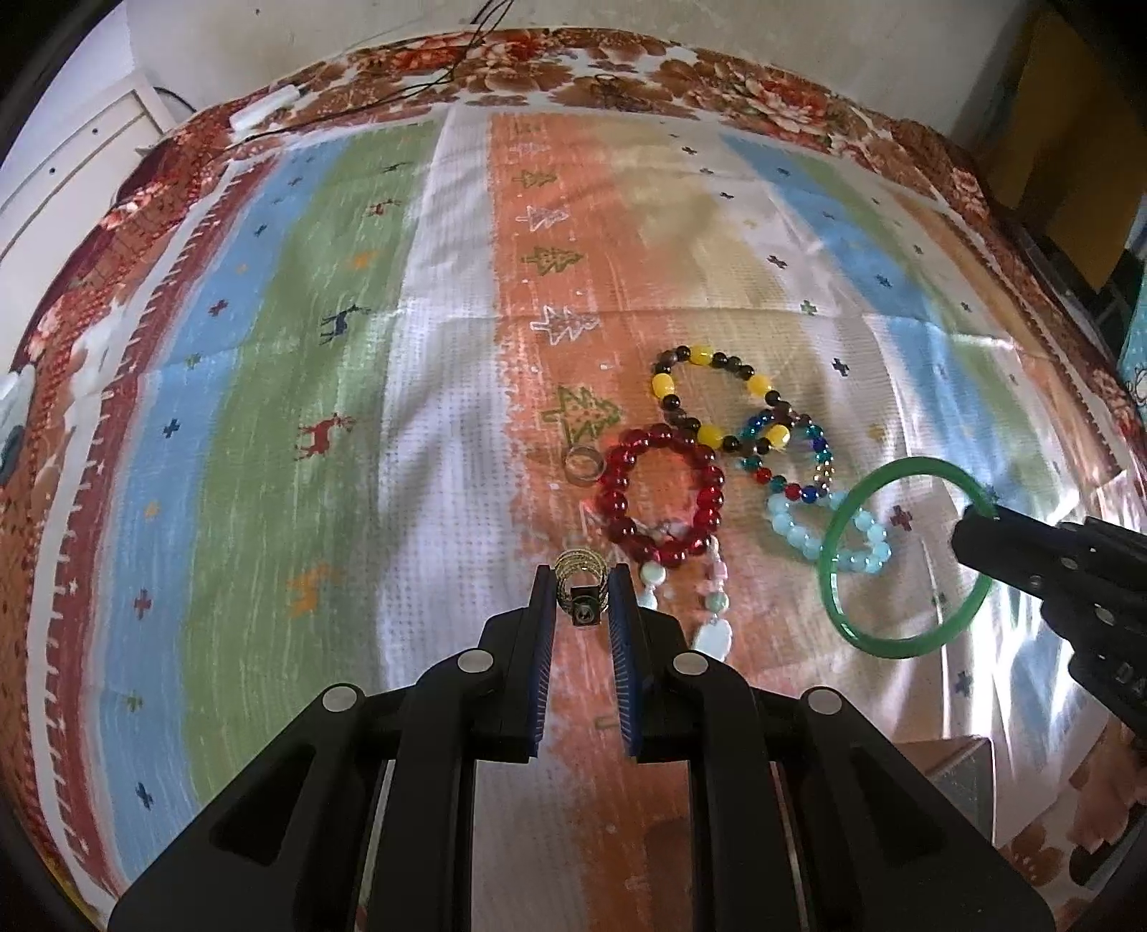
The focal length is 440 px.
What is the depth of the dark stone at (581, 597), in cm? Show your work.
Real size ≈ 2.3 cm
Opposite edges: (581, 548), (581, 626)
Size in pixels = 626 - 548 = 78 px
Distance = focal length * real size / size in pixels = 440 * 2.3 / 78 = 13.0 cm
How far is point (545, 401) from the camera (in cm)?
23.1
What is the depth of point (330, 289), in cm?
25.4
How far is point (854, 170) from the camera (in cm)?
52.2
